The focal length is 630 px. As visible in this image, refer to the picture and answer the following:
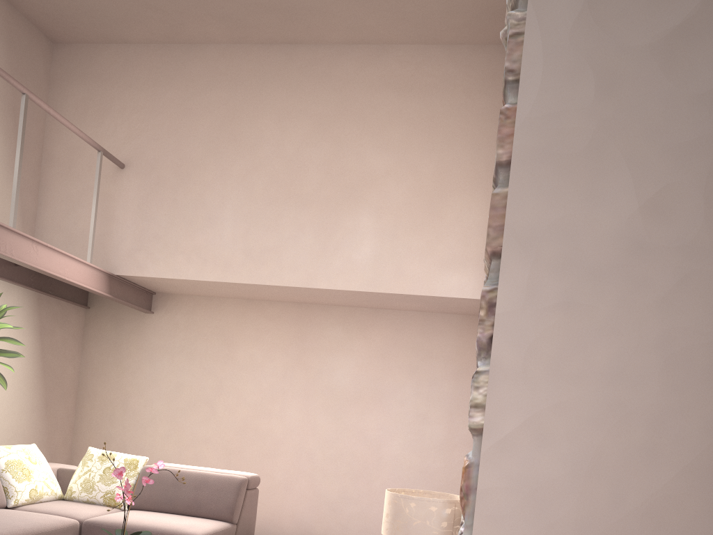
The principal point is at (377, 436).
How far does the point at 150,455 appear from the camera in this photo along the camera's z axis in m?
6.19

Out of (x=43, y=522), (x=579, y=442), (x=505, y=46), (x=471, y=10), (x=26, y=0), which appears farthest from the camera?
(x=26, y=0)

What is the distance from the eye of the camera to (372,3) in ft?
15.3

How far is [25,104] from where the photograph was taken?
434 cm

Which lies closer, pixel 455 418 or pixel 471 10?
pixel 471 10

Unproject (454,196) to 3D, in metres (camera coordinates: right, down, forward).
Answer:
(0.61, -1.92, 5.06)

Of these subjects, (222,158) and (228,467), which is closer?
(222,158)

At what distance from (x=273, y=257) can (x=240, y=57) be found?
174 cm

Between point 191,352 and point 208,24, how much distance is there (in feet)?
9.05

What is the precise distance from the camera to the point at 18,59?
5271 mm

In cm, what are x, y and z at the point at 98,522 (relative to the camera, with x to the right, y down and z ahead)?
(-173, 54, 391)

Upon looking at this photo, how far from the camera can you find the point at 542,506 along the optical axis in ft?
1.68

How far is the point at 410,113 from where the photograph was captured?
5.12 m

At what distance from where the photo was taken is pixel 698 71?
49 cm

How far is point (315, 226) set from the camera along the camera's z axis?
17.2 ft

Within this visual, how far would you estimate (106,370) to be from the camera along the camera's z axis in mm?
6278

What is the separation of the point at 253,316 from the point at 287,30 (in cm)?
237

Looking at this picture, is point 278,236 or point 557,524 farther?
point 278,236

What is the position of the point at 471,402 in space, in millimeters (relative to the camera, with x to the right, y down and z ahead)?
(81, -29, 545)

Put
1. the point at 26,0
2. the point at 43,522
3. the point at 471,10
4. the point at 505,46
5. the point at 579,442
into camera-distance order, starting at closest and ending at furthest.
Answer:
1. the point at 579,442
2. the point at 505,46
3. the point at 43,522
4. the point at 471,10
5. the point at 26,0

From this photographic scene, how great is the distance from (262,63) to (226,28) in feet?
1.20

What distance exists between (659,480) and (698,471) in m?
0.03

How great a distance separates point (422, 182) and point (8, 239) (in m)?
3.07
